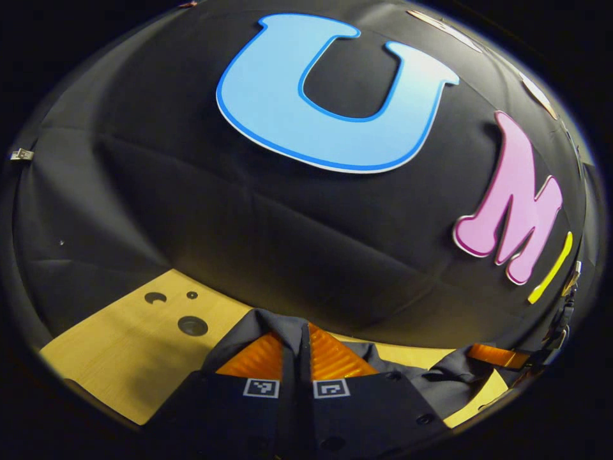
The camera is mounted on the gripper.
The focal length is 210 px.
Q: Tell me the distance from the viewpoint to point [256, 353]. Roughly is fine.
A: Roughly 3 inches.
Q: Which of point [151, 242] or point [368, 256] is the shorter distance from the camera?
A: Point [368, 256].
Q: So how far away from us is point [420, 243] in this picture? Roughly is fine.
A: Roughly 10 inches.
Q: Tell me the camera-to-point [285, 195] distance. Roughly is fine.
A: Roughly 10 inches.
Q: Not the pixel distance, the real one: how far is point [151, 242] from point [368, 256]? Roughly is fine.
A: Roughly 17 inches.
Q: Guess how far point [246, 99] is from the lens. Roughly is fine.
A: Roughly 8 inches.
